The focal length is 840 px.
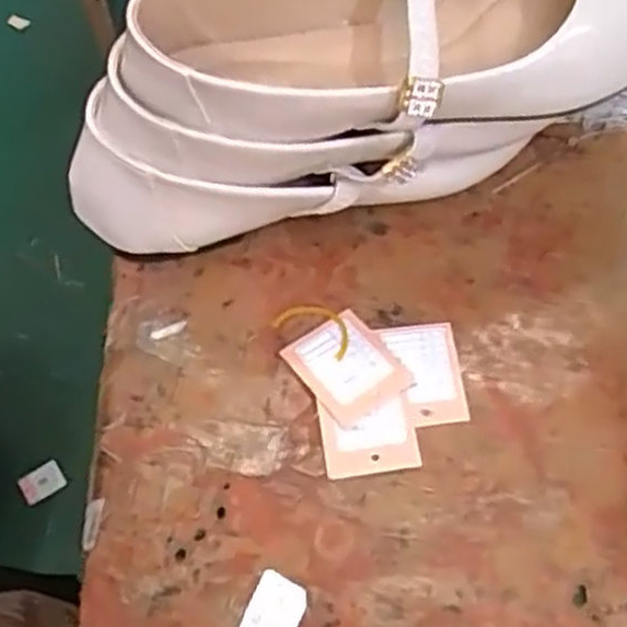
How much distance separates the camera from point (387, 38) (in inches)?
14.41

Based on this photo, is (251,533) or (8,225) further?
(8,225)

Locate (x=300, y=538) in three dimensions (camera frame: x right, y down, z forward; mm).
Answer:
(-5, 89, 336)

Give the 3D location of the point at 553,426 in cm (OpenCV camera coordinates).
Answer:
(10.2, 4.8, 35.2)

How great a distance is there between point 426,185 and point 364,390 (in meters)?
0.10

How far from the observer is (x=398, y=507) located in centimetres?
34.1

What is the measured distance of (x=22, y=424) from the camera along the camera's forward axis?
1123 millimetres

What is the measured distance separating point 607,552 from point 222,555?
0.496 ft

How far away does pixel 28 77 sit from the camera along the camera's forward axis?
1.63 meters

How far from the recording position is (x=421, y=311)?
38.7cm

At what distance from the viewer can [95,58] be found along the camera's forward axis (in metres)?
1.56

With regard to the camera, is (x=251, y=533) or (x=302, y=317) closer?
(x=251, y=533)

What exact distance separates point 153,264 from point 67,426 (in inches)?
30.03

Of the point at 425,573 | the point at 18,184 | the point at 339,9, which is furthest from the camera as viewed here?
the point at 18,184

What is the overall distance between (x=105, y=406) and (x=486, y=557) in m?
0.17

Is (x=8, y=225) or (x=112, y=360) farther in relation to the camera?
(x=8, y=225)

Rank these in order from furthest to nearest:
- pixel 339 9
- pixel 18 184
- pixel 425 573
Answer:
pixel 18 184 > pixel 339 9 > pixel 425 573

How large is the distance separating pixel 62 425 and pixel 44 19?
0.84 metres

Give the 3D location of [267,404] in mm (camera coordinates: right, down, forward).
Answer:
(-20, 39, 368)

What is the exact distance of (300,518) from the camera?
34.0 cm

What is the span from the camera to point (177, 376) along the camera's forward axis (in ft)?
1.24

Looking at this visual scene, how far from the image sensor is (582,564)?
323mm

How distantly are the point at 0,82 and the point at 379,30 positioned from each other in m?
1.47
